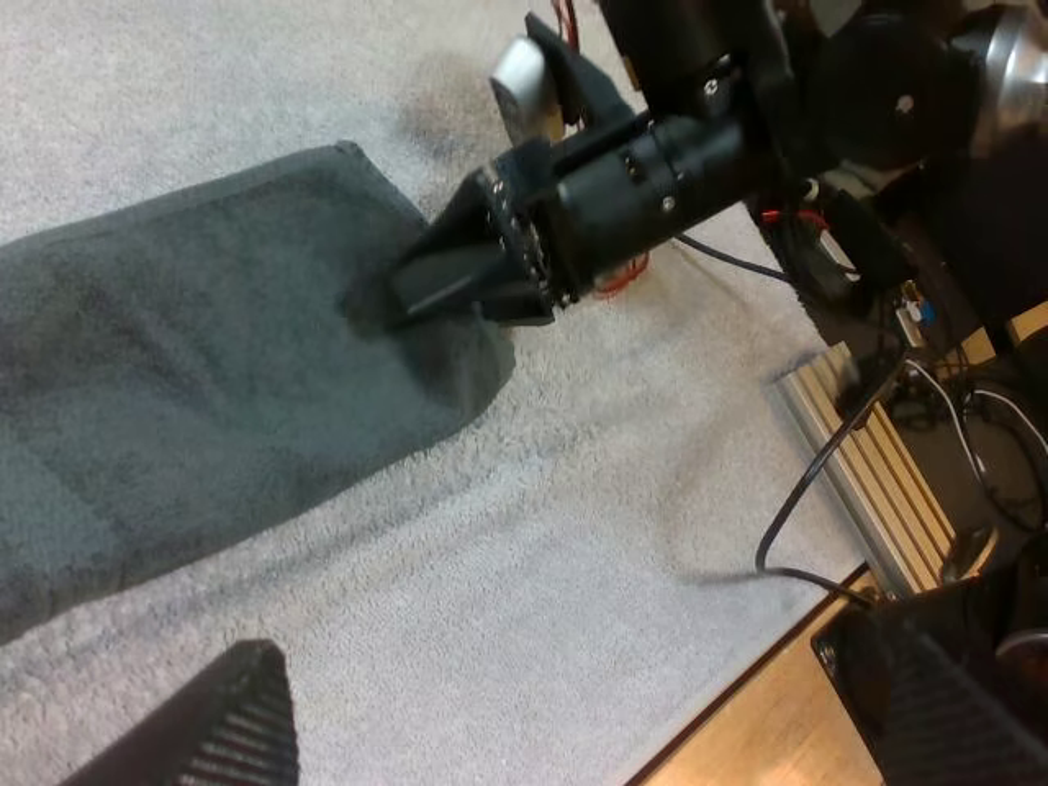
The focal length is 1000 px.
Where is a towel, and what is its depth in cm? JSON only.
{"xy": [198, 395], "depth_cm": 40.8}
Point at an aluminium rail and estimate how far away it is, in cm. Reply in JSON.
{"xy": [868, 475], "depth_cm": 63.6}
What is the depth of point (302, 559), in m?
0.410
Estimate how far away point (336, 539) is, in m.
0.422
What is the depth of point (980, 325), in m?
1.322
